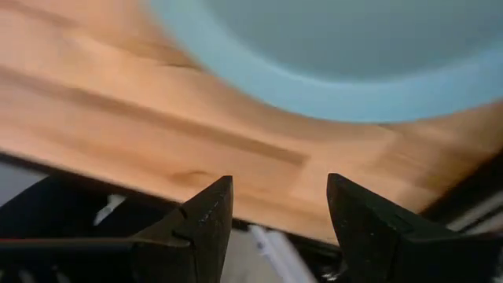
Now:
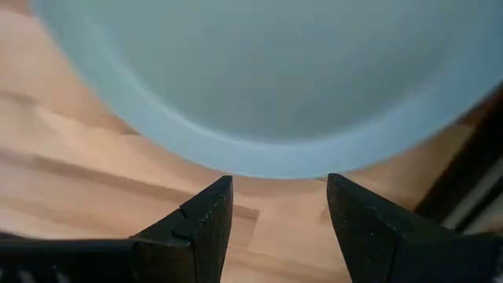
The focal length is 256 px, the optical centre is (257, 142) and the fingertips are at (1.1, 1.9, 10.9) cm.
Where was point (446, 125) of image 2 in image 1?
out of view
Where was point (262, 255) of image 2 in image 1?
[303, 201]
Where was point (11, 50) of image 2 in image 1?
out of view
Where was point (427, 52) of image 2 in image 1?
out of view
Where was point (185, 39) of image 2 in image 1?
out of view
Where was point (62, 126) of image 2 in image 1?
[105, 55]
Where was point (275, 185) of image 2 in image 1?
[328, 129]
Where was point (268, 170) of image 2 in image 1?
[323, 113]
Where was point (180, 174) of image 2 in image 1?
[230, 111]
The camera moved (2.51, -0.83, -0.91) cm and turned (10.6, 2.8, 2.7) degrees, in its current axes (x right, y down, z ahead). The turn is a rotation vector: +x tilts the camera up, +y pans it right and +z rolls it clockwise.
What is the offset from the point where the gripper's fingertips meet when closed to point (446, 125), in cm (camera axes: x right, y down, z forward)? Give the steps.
Same point in image 1: out of view, so can't triangulate
Depth by eye ≈ 12.0 cm
Right of the camera = (x - centre x) × depth / focal length = (446 - 257) × 12.0 / 256 = 8.9 cm
Down from the camera = (y - centre y) × depth / focal length = (125 - 142) × 12.0 / 256 = -0.8 cm
Offset = (right, down, depth) - fingertips = (8.9, -0.8, 12.0) - (1.1, 1.9, 10.9) = (7.8, -2.7, 1.1) cm
Would the fingertips close on that exact spot? no
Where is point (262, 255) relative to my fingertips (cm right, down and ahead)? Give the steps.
Same point in image 1: (303, 201)
Lens distortion: small
Without the rotation = (303, 201) rotated by (-10.6, -2.8, -2.7) degrees = (297, 251)
Parallax in x = 297 - 262 = 35 px
Pixels from centre = 297 - 257 = 40 px
Depth = (focal length × move right - pixels from centre × move ahead) / parallax = (256 × 2.51 - 40 × (-0.91)) / 35 = (642.56 - (-36.4)) / 35 = 678.96 / 35 = 19.4 cm
Right of the camera = (x - centre x) × depth / focal length = (262 - 257) × 19.4 / 256 = 0.4 cm
Down from the camera = (y - centre y) × depth / focal length = (255 - 142) × 19.4 / 256 = 8.6 cm
Offset = (right, down, depth) - fingertips = (0.4, 8.6, 19.4) - (1.1, 1.9, 10.9) = (-0.7, 6.7, 8.5) cm
Would the fingertips close on that exact spot? no
